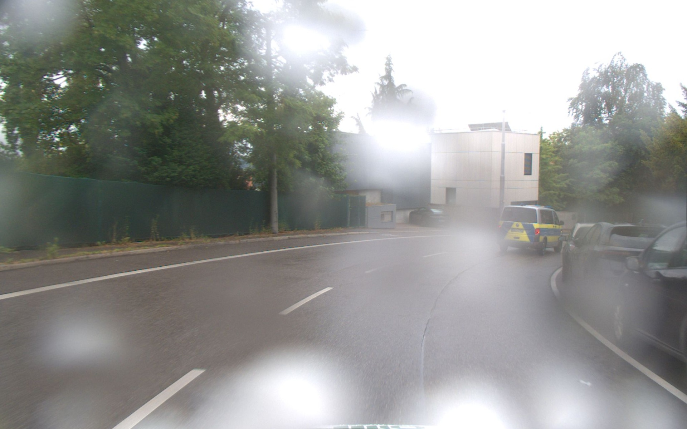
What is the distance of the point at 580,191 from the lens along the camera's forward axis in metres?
53.7

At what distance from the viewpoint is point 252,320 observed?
7.71 metres

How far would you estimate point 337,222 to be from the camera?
30524 millimetres

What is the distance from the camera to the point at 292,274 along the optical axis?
42.5 ft

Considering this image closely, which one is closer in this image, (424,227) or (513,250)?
(513,250)

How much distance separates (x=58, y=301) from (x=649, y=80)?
63258 millimetres

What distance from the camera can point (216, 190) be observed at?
21920mm

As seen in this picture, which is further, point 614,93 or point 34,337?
point 614,93

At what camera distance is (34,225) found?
14039mm

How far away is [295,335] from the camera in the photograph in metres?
7.01

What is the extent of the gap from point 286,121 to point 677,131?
1647cm

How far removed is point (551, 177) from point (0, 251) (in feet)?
161

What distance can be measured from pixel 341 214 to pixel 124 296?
22.1 metres

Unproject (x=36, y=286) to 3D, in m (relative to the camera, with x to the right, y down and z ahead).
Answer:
(-5.27, 1.21, 9.74)

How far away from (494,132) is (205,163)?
102 feet

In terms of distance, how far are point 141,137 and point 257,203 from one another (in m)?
6.54

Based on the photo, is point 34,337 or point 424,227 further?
point 424,227

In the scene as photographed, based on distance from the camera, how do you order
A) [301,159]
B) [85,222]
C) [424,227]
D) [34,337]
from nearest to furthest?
[34,337] < [85,222] < [301,159] < [424,227]

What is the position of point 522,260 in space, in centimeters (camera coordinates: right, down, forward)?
(614, 167, 2046)

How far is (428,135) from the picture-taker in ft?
168

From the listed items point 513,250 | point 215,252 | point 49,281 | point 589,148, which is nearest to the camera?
point 49,281

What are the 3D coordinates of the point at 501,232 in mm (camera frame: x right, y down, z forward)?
(6364, 836, 24101)

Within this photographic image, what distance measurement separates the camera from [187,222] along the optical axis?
2027 cm
